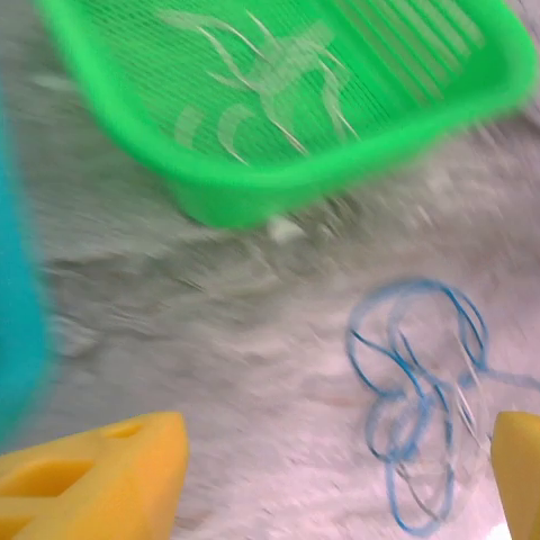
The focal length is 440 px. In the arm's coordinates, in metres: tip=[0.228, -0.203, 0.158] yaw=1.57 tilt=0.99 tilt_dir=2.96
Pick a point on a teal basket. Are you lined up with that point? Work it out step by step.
Teal basket: pixel (6, 321)
Where the gripper would land if lowered straight down: (263, 483)
Error right in the image ≈ -0.132 m
Error up in the image ≈ 0.068 m
Image right, in the arm's axes = (cos(yaw), sin(yaw)) = (cos(1.57), sin(1.57)) = (0.001, 1.000)
Image up, in the arm's axes = (-sin(yaw), cos(yaw)) = (-1.000, 0.001)
Move = error right × image right + error up × image up = -0.132 × (0.001, 1.000) + 0.068 × (-1.000, 0.001) = (-0.068, -0.132) m
New position = tip + move = (0.228, -0.203) + (-0.068, -0.132) = (0.160, -0.335) m
Length of the move = √((-0.068)² + (-0.132)²) = 0.148 m
Lined up (within 0.02 m)? 0.148 ≥ 0.02, so no
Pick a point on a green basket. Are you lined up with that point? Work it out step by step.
Green basket: pixel (261, 104)
Where the gripper would land if lowered straight down: (263, 483)
Error right in the image ≈ -0.023 m
Error up in the image ≈ 0.248 m
Image right, in the arm's axes = (cos(yaw), sin(yaw)) = (cos(1.57), sin(1.57)) = (0.001, 1.000)
Image up, in the arm's axes = (-sin(yaw), cos(yaw)) = (-1.000, 0.001)
Move = error right × image right + error up × image up = -0.023 × (0.001, 1.000) + 0.248 × (-1.000, 0.001) = (-0.248, -0.023) m
New position = tip + move = (0.228, -0.203) + (-0.248, -0.023) = (-0.020, -0.226) m
Length of the move = √((-0.248)² + (-0.023)²) = 0.249 m
Lined up (within 0.02 m)? 0.249 ≥ 0.02, so no
